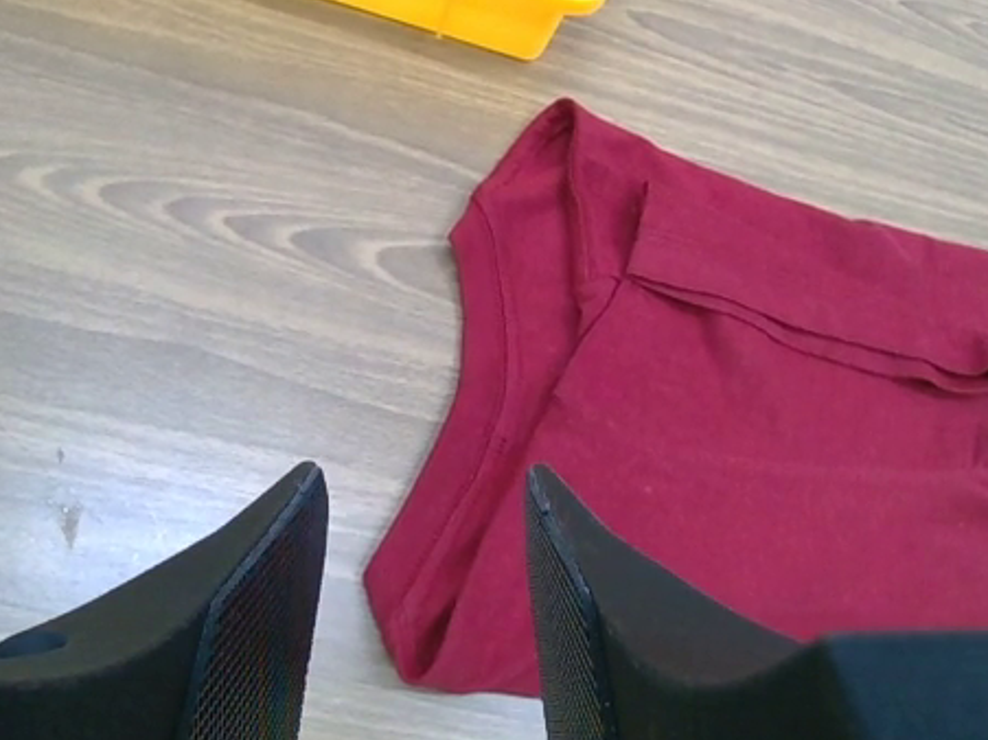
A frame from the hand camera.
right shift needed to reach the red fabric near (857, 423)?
yes

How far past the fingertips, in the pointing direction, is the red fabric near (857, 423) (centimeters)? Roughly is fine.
15

